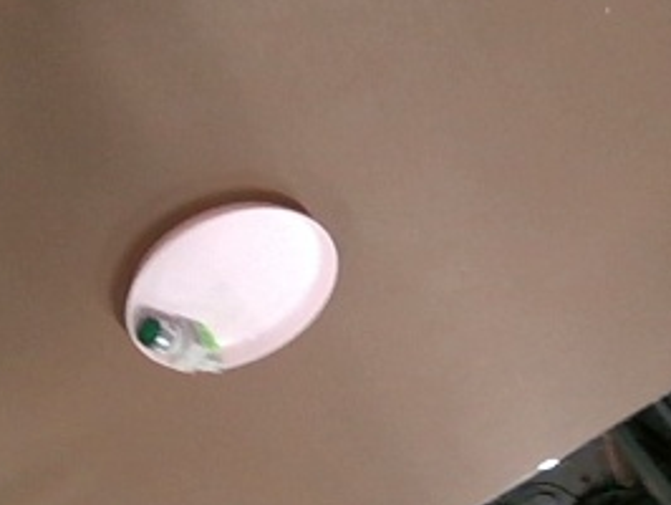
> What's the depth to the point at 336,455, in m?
1.081m
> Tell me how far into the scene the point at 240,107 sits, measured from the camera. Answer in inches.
27.8in
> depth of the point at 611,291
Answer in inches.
42.5in
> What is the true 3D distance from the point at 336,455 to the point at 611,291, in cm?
35.4cm
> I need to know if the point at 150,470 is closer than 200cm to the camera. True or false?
True
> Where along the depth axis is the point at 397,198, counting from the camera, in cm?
83.8cm
